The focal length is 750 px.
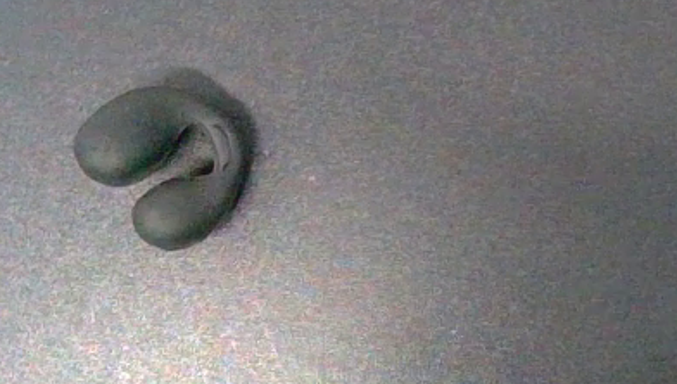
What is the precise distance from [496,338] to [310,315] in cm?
3.1

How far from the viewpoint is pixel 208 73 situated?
0.443 ft

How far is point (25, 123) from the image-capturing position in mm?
144

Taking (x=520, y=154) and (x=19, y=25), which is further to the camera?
(x=19, y=25)

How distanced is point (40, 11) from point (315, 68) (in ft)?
0.171

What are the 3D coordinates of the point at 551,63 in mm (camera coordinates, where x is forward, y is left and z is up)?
(119, -35, 21)

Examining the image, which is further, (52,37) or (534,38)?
(52,37)

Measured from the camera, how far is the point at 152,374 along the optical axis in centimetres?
13.7

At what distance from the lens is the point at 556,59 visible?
11.9 centimetres

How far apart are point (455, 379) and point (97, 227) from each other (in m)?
0.067

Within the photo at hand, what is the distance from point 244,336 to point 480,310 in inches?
1.59

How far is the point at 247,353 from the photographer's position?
13.2cm

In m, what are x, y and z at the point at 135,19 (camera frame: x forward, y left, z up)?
(0.139, 0.035, 0.031)

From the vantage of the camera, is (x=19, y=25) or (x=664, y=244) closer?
(x=664, y=244)

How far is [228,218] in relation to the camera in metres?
0.134

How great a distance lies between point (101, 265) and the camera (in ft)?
0.458

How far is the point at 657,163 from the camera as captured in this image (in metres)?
0.115

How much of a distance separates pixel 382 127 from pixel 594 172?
3.6 cm

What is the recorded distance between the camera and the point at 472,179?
0.403 feet

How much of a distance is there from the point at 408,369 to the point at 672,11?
0.241 ft

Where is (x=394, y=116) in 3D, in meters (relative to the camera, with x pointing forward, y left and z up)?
(0.126, -0.010, 0.013)
